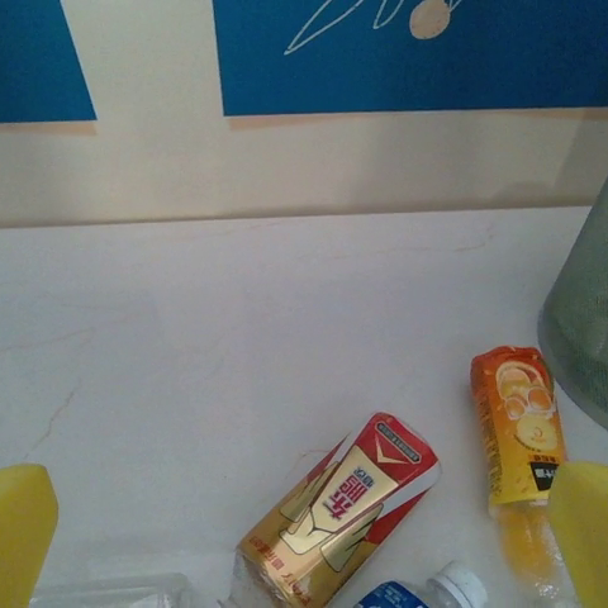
### Hit the orange bottle at pixel (517, 424) sideways toward the nearest side edge of the frame. Which way is that, right or left?
Right

### If the gripper needs to reach the orange bottle at pixel (517, 424), does it go left or right from the camera's viewpoint?
Right

